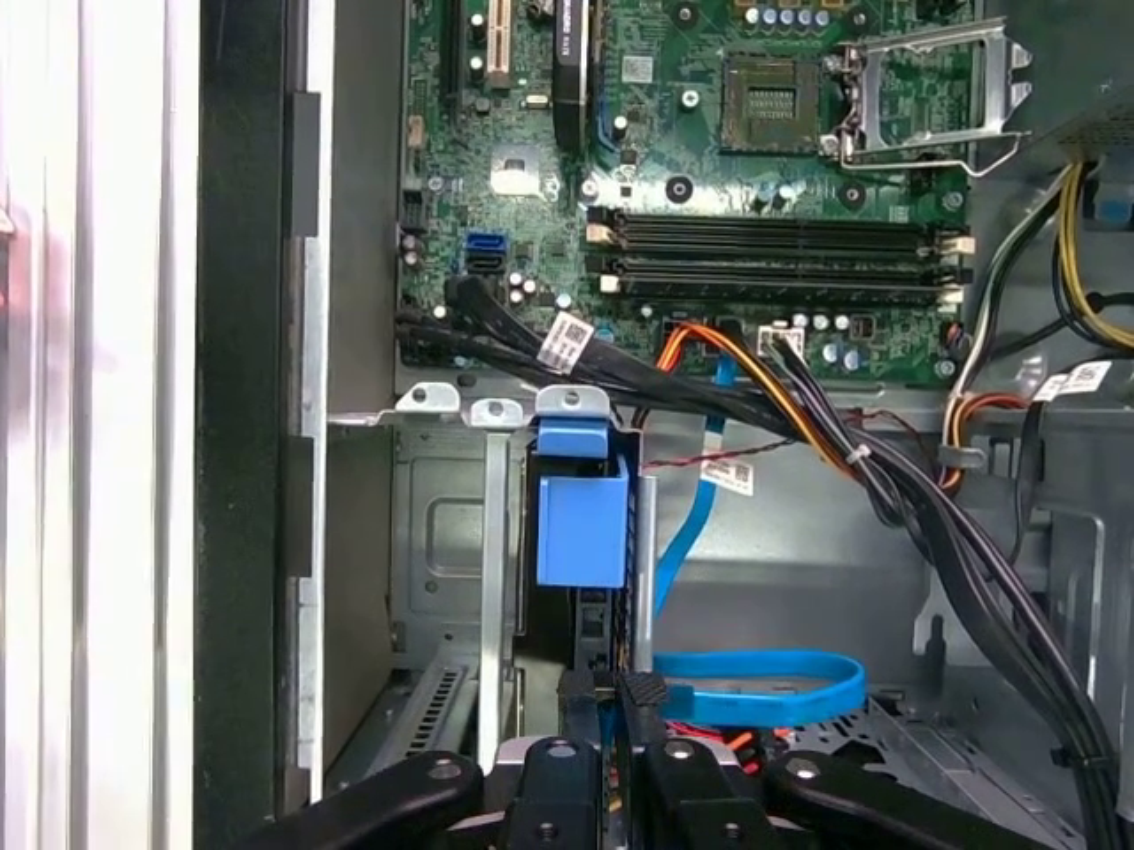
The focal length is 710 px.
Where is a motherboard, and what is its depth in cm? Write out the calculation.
Position in the image: (624, 160)
Opposite edges: (401, 193), (966, 193)
Size in the image = 966 - 401 = 565 px
Actual size ~ 24.7 cm
Distance = focal length * actual size / size in the image = 710 * 24.7 / 565 = 31.0 cm
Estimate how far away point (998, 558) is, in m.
0.23
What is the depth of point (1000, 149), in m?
0.28
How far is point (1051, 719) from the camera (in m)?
0.20
